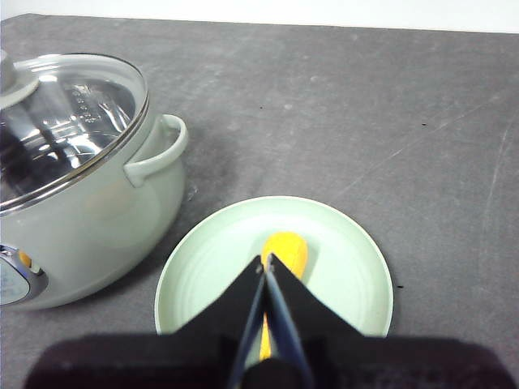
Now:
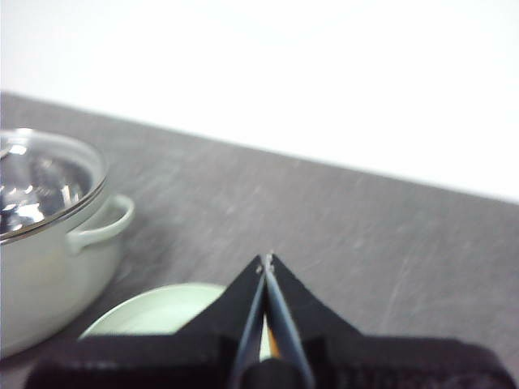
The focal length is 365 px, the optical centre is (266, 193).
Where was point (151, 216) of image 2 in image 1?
[205, 127]
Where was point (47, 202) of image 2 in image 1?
[95, 130]
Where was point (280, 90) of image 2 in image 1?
out of view
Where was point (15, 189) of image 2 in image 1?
[57, 121]
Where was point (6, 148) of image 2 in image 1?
[36, 78]
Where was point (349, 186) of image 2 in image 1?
[423, 54]
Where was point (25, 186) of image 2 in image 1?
[67, 117]
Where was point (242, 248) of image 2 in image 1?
[308, 148]
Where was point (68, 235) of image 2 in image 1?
[126, 167]
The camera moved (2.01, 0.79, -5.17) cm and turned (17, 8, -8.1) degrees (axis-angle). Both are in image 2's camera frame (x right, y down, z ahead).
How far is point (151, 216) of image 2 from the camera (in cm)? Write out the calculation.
Same point in image 1: (205, 127)
Lens distortion: small
Corrected for the turn = (205, 127) rotated by (-17, -8, 8.1) degrees = (154, 224)
Parallax in y = 224 - 216 = 8 px, too small to triangulate
Depth ≈ 56.3 cm
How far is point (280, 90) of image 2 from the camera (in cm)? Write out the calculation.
Same point in image 1: out of view, so can't triangulate
Depth ≈ 76.2 cm
